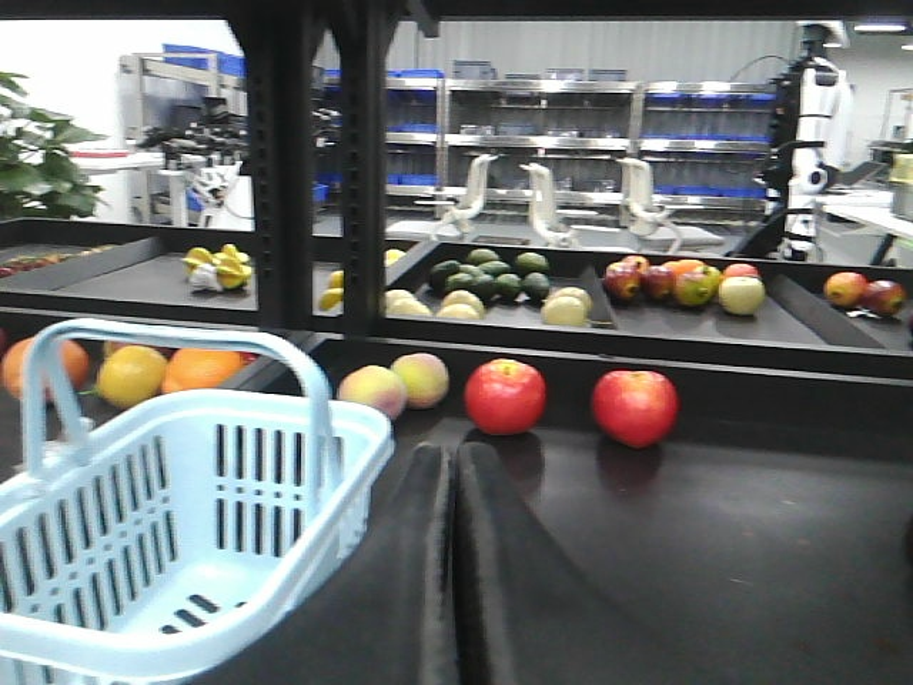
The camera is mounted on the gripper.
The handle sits 412 millimetres from the camera.
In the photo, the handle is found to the left of the gripper.
